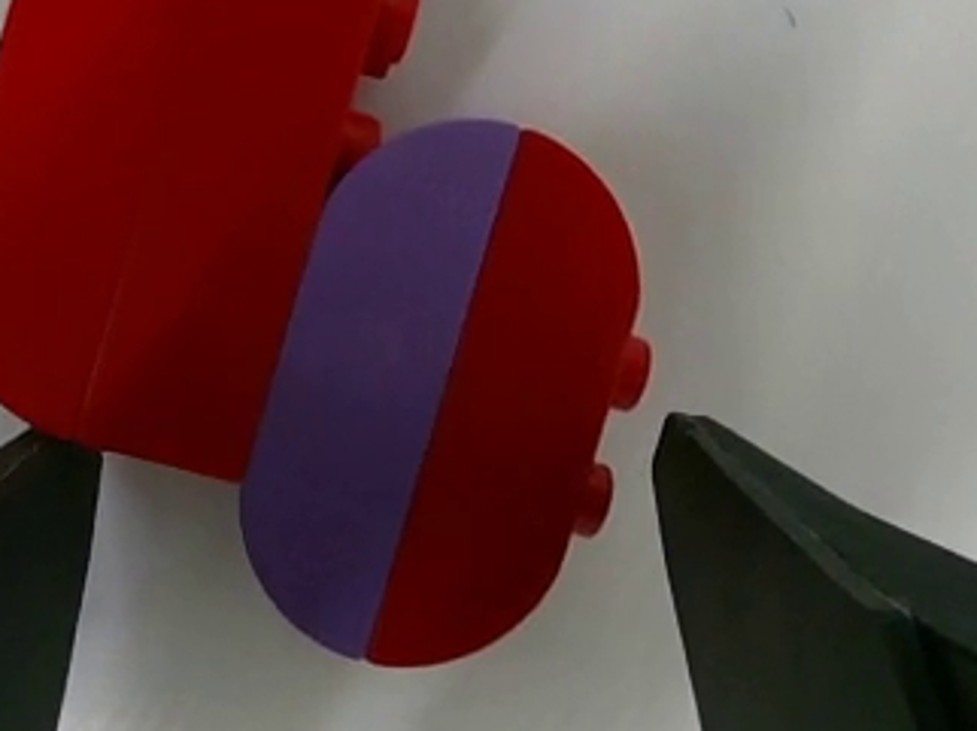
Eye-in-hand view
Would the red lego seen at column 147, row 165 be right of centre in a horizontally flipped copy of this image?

Yes.

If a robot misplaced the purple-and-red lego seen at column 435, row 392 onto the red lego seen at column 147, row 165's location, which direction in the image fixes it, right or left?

Right.

